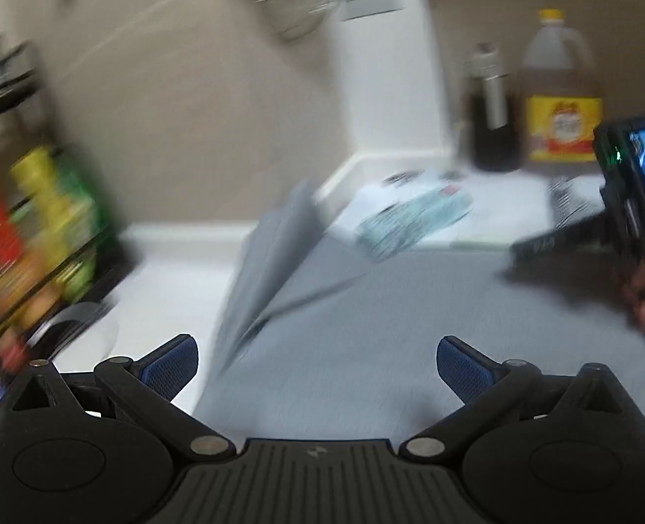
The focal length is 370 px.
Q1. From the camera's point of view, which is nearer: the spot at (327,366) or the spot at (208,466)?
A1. spot at (208,466)

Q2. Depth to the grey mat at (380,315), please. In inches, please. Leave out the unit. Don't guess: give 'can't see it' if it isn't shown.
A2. 12.6

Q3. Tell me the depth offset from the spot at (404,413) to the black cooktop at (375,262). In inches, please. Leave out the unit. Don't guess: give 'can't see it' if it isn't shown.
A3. can't see it

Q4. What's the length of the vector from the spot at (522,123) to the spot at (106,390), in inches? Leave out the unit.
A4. 22.7

